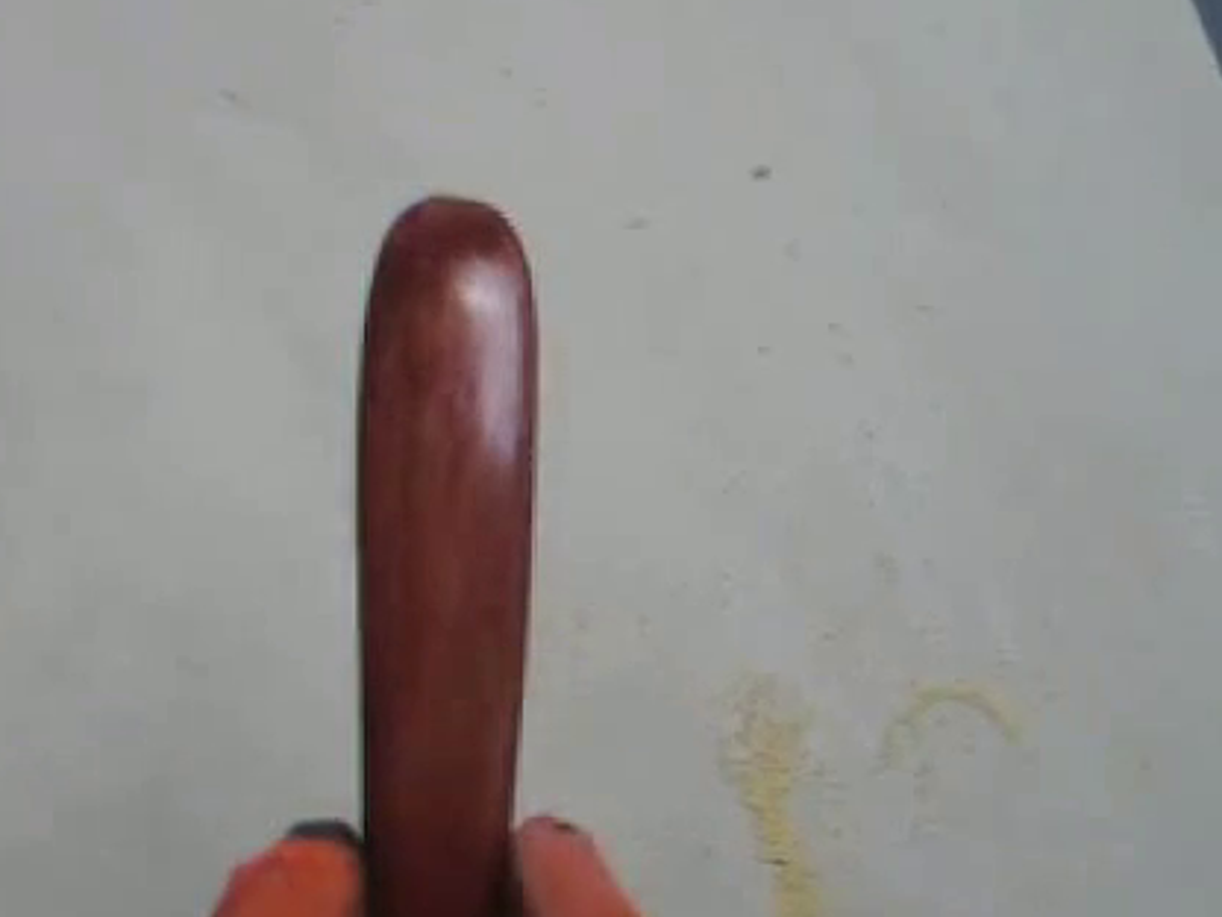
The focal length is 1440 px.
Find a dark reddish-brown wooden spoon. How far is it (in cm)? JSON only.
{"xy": [445, 407], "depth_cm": 9.8}
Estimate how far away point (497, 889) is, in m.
0.109
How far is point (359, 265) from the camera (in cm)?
25.4
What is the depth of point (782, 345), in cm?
32.8
